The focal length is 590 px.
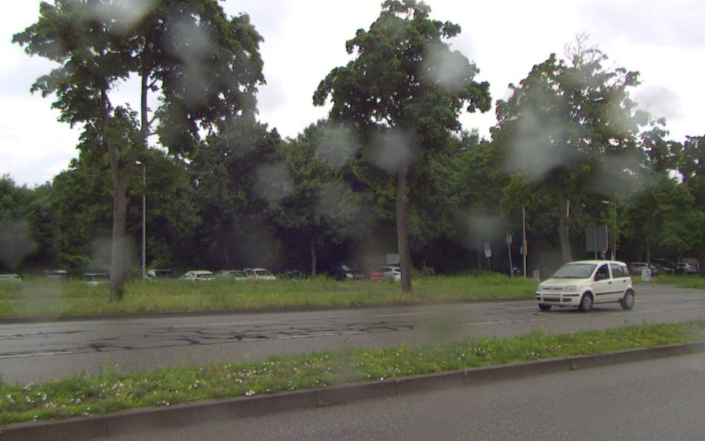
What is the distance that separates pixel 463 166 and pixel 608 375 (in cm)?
5056

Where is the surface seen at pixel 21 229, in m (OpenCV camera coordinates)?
(-21.10, 0.51, 35.33)

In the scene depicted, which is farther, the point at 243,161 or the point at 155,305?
the point at 243,161

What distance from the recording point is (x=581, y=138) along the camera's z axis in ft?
90.4

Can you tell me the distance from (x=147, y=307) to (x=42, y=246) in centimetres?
2513

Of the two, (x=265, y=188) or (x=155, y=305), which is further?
(x=265, y=188)

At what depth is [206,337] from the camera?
1064 cm

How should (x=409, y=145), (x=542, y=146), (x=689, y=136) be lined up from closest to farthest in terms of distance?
(x=409, y=145), (x=542, y=146), (x=689, y=136)

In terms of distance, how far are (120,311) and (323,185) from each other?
28.3m

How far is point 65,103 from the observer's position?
17.8 metres

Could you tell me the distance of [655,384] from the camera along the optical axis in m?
7.04

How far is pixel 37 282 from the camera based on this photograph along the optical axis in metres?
21.5

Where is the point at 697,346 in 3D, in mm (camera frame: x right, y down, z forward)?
(5453, 1949, 9961)

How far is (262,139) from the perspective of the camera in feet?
148

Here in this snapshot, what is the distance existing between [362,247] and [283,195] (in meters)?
13.3

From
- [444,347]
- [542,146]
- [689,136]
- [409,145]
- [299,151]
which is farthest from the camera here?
[689,136]

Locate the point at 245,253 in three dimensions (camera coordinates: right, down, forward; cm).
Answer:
(-899, 265, 4795)

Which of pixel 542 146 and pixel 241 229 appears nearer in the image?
pixel 542 146

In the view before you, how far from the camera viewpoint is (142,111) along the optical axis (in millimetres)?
18297

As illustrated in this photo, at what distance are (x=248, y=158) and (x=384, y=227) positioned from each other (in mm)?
14272

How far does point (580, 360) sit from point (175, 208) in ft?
105

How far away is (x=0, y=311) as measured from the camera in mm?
14404

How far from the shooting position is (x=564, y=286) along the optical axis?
1964 cm
